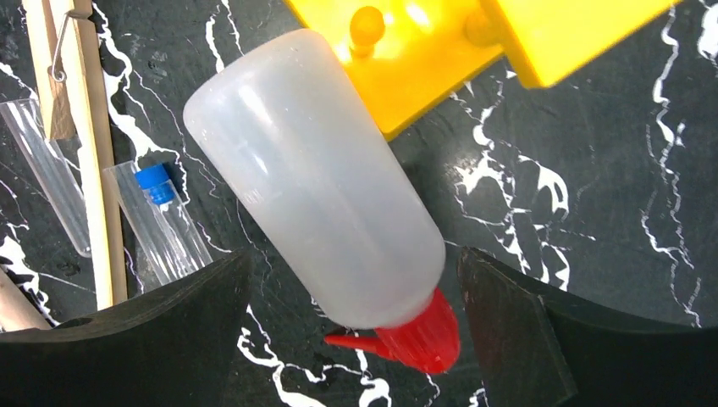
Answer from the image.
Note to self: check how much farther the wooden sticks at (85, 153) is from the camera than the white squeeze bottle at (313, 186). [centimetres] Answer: Approximately 4.5 cm.
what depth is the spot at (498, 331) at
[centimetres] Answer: Approximately 10.6 cm.
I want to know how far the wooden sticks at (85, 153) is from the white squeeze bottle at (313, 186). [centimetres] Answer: Approximately 11.6 cm.
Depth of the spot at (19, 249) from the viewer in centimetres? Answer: Approximately 18.7 cm.
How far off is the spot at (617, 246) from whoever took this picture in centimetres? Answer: Approximately 18.6 cm.
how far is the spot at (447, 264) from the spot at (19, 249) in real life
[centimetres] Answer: Approximately 22.1 cm.
